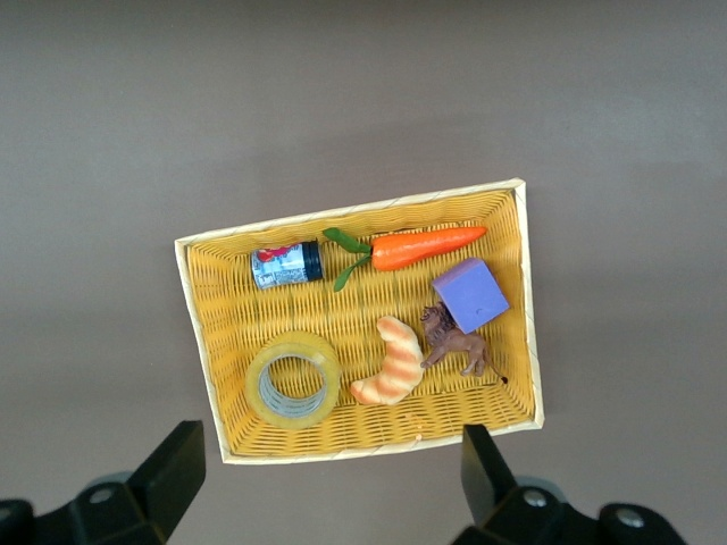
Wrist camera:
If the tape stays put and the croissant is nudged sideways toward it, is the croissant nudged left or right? left
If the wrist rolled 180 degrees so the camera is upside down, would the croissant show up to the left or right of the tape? left
